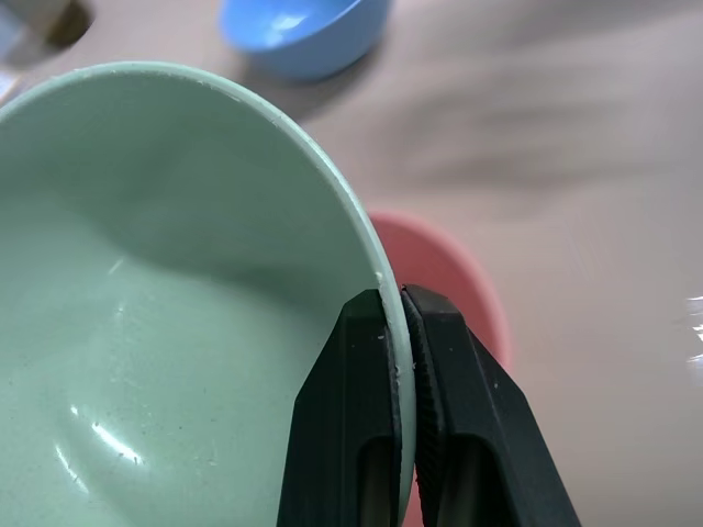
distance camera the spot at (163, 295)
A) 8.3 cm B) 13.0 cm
B
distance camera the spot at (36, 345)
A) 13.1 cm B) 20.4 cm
A
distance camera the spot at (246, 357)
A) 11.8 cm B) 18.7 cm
A
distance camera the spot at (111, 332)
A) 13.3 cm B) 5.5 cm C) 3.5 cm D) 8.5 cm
A
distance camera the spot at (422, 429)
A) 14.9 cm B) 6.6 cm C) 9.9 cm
B
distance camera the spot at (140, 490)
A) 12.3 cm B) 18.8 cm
A
